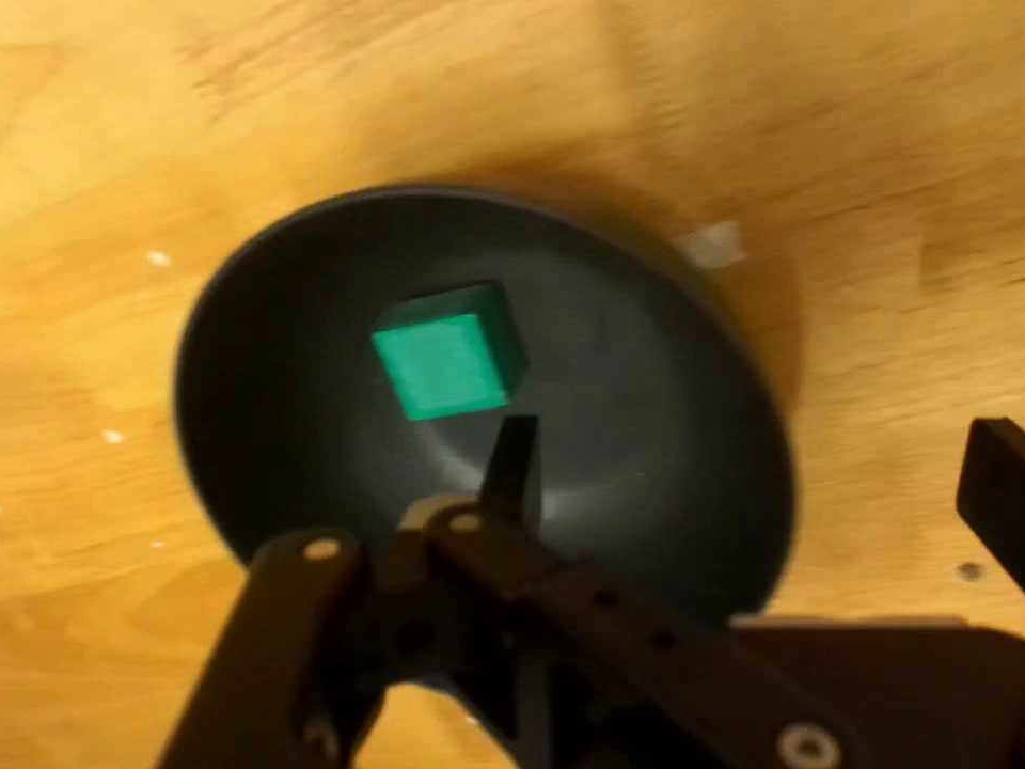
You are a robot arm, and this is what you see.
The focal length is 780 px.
How wide is the green block, for grasping purposes? No need to be exact. The green block measures 40 millimetres across.
Let me know the depth of the green block. No need to be exact. The estimated depth of the green block from the camera is 230 millimetres.
